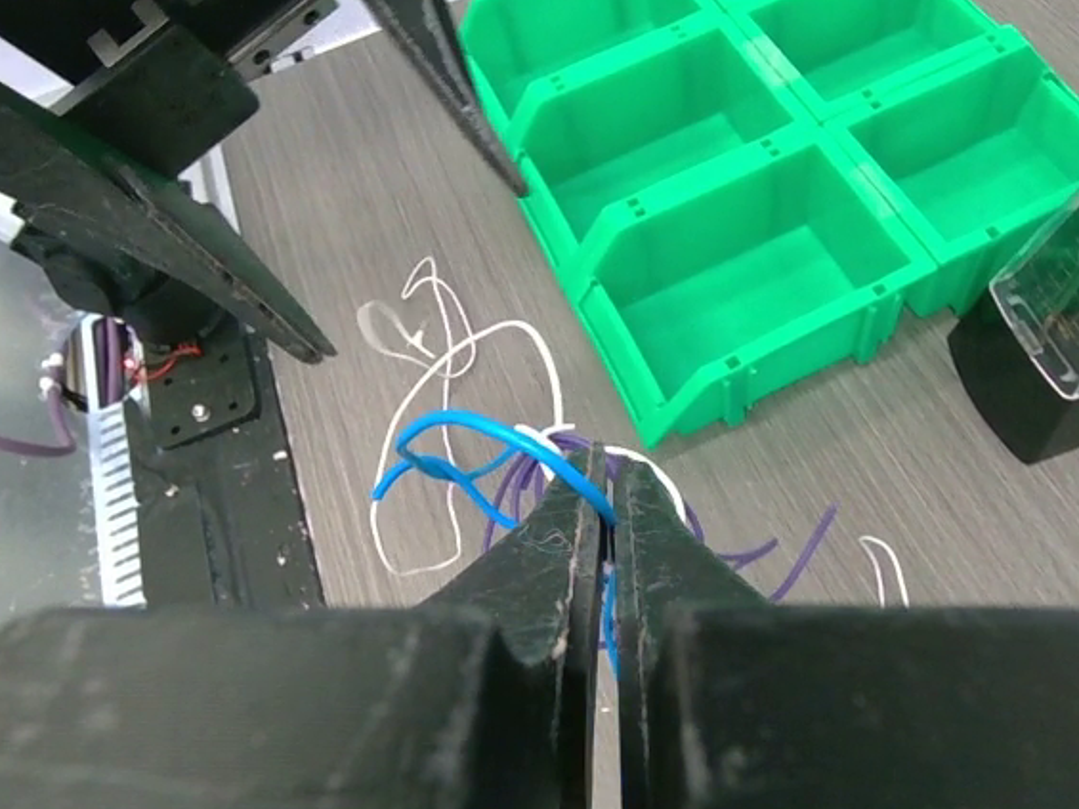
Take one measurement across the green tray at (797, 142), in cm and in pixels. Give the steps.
Actual size ≈ 34.2 cm
Edges: (540, 241), (990, 23)
Apparent size = √((990 − 540)² + (241 − 23)²) = 500 px
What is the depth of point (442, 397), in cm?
53.2
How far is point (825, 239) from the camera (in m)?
0.535
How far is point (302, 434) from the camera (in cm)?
53.4
